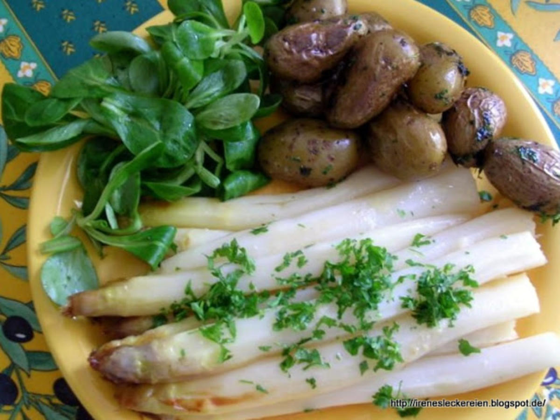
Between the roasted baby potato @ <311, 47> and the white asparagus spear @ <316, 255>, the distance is 9.2 cm.
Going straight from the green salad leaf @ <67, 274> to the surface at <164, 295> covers 4.4 cm.
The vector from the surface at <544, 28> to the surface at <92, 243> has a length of 27.2 cm.
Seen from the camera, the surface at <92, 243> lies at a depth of 42.8 cm.
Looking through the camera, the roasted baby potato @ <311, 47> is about 41.6 cm away.
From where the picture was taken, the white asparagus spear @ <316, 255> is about 41.7 cm away.
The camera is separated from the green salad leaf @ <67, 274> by 41.6 cm.
